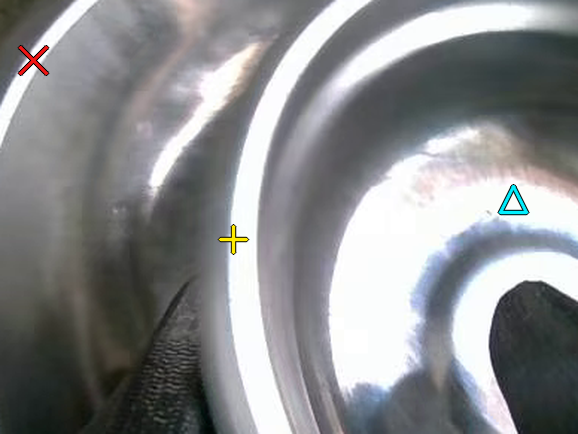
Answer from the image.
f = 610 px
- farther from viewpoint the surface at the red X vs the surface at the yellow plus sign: surface at the red X
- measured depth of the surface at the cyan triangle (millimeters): 129
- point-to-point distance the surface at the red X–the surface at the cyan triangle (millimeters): 97
